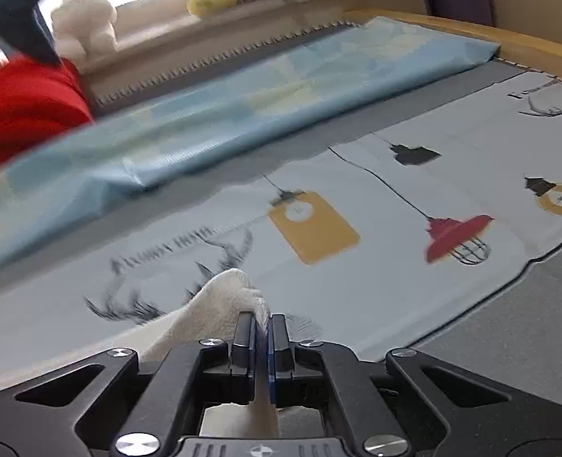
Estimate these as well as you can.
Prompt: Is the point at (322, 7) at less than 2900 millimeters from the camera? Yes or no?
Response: Yes.

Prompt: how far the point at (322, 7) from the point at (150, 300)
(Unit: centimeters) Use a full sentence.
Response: Measured point to point, the point at (322, 7) and the point at (150, 300) are 114.4 centimeters apart.

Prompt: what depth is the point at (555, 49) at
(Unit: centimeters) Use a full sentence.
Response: Looking through the camera, the point at (555, 49) is about 58.3 centimeters away.

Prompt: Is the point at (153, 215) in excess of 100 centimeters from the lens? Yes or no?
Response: No.

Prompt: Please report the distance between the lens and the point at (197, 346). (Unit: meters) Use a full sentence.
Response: From the viewpoint of this photo, the point at (197, 346) is 0.096 meters away.

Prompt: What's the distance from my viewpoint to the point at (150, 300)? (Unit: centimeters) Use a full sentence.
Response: From the viewpoint of this photo, the point at (150, 300) is 39.0 centimeters away.

